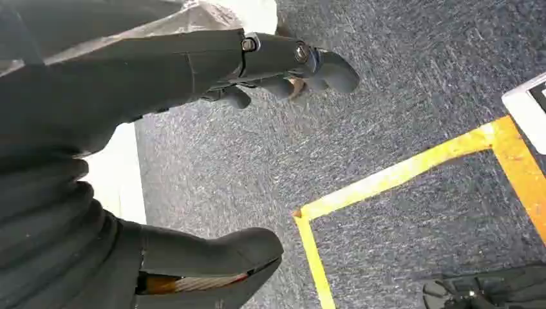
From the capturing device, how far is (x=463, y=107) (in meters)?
0.495

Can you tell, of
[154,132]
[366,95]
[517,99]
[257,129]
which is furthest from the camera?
[154,132]

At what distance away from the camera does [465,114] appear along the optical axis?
492 millimetres

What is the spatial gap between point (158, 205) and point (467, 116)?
1226 mm

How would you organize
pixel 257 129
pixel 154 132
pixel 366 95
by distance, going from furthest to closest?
1. pixel 154 132
2. pixel 257 129
3. pixel 366 95

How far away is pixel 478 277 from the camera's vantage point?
1.510 feet

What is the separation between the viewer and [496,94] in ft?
1.525

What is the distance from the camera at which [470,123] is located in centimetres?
48.7

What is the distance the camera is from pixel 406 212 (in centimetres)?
55.4

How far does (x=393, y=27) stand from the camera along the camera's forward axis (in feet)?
1.927

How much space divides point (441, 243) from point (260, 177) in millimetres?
498

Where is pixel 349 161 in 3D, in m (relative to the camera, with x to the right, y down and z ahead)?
(0.168, 0.012, 0.645)

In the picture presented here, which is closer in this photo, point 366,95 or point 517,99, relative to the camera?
point 517,99

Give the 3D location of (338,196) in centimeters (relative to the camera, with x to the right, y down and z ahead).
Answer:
(14.6, 9.6, 66.1)

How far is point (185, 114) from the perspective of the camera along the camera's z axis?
114.3 centimetres

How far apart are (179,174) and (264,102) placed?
1.763 feet

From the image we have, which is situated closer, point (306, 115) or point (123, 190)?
point (306, 115)

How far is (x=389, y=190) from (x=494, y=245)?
0.193m

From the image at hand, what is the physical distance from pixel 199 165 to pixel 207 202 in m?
0.147

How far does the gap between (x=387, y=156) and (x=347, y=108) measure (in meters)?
0.149

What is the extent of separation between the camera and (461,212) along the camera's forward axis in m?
0.490

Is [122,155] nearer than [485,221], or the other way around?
[485,221]

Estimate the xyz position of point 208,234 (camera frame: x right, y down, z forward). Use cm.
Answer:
(-25.4, 28.7, 100.6)
